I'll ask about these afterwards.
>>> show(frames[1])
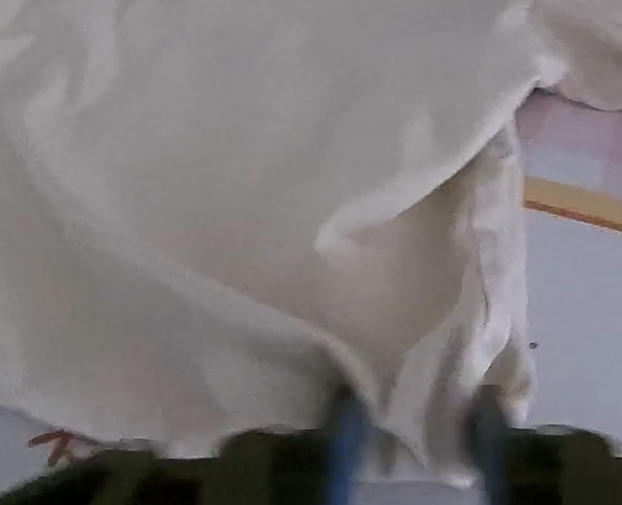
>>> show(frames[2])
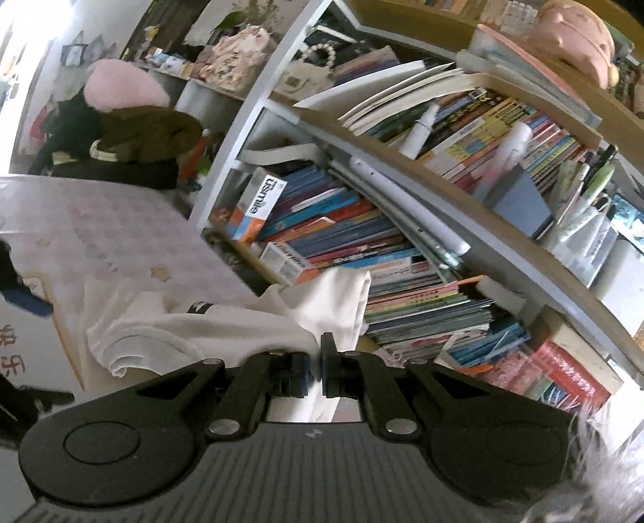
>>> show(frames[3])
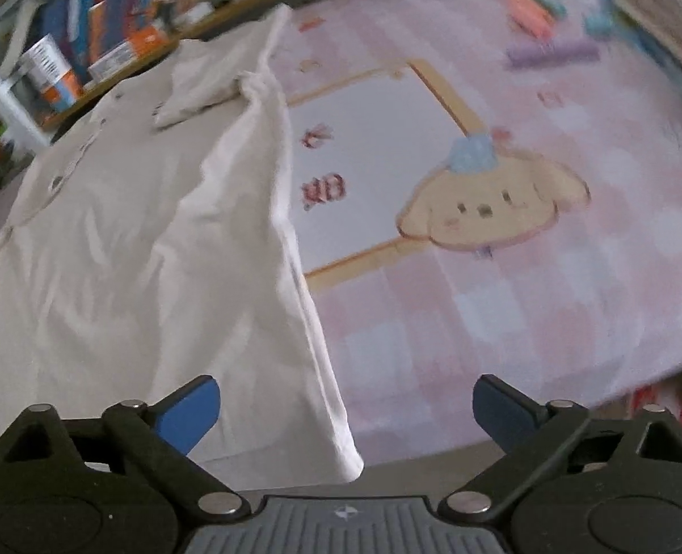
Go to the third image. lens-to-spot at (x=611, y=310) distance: 16.4 centimetres.
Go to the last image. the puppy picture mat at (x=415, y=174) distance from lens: 25.1 centimetres.
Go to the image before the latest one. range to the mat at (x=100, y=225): 42.0 centimetres.
